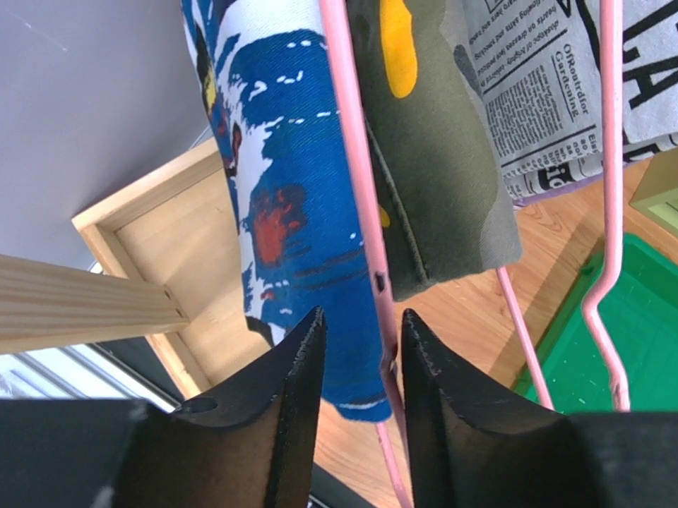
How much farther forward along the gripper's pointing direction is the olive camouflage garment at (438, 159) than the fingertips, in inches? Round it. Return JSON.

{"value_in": 3}

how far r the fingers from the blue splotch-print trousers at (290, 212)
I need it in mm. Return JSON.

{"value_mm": 50}

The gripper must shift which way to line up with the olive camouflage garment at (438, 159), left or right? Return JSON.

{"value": "right"}

